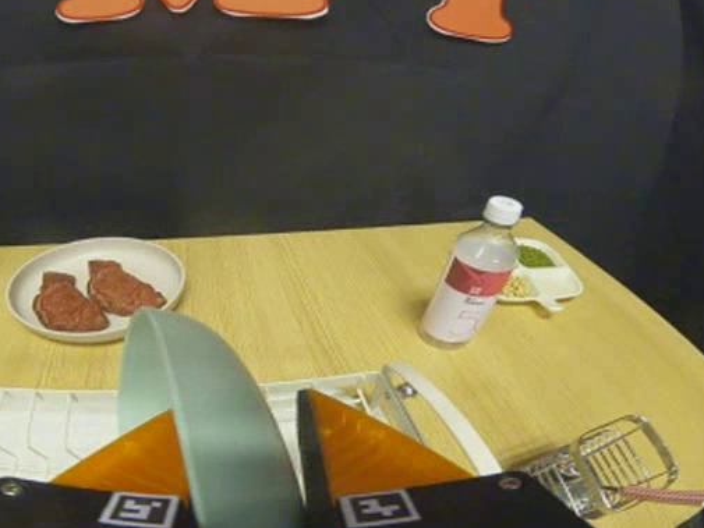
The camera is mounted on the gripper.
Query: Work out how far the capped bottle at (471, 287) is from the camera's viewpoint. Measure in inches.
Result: 15.5in.
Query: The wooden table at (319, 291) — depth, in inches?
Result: 20.3in.
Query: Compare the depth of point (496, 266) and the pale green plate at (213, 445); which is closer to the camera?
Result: The pale green plate at (213, 445).
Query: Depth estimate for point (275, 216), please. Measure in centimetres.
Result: 66.0cm.
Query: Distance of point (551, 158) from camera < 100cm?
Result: Yep.
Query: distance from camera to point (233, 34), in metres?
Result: 0.483m.
